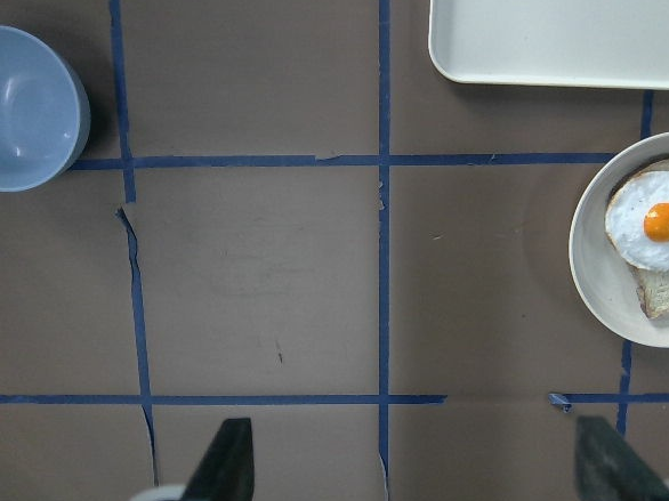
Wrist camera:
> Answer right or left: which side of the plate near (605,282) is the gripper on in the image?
Left
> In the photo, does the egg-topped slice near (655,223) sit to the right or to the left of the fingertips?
Right
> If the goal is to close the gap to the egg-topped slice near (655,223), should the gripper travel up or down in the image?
Up
